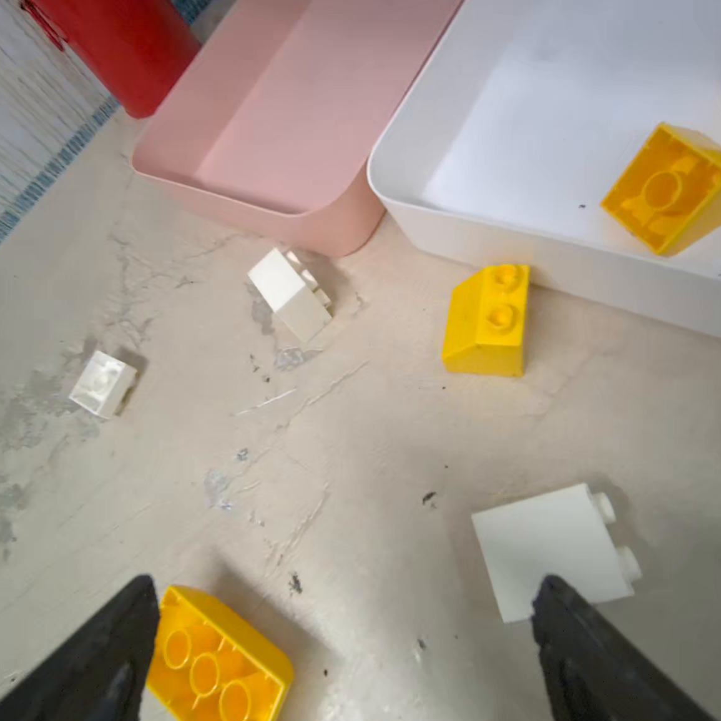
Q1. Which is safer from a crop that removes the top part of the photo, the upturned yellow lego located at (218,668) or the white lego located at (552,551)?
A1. the upturned yellow lego

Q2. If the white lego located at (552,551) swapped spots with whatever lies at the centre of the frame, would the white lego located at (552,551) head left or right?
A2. left

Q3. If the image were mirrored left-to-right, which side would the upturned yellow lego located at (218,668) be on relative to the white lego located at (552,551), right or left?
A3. right

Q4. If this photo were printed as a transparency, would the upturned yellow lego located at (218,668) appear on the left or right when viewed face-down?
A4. right

